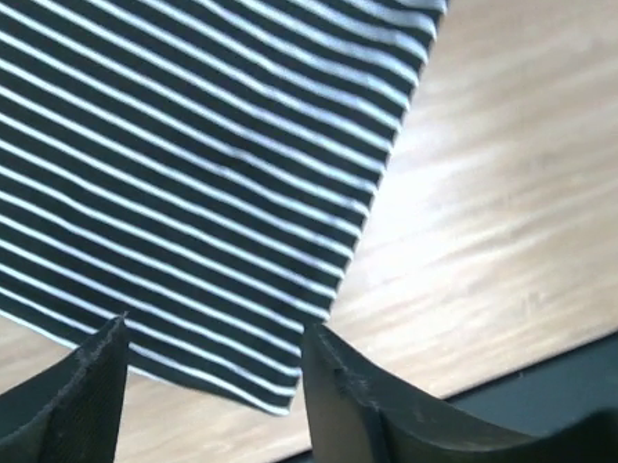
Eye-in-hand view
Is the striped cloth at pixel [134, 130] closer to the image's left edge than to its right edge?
yes
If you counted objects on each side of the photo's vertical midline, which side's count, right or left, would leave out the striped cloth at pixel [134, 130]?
right
